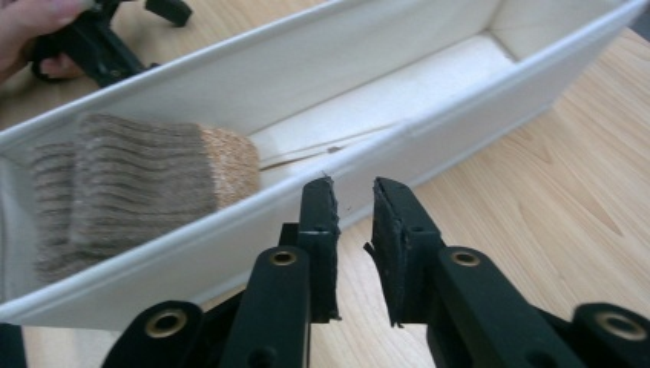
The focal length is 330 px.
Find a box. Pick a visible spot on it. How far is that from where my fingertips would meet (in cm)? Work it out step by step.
Where the fingertips would meet: pixel (350, 203), depth ≈ 11.2 cm
Box: pixel (368, 88), depth ≈ 29.8 cm
Ahead = object depth - fingertip depth = 29.8 - 11.2 = 18.6 cm
Right of the fingertips ≈ 3.1 cm
Down from the fingertips ≈ -9.2 cm
Straight-line distance = sqrt(ahead^2 + right^2 + down^2) = sqrt(18.6^2 + 3.1^2 + (-9.2)^2) = 21.0 cm
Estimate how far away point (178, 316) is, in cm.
6.0
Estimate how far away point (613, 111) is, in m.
0.298
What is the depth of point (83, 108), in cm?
18.3
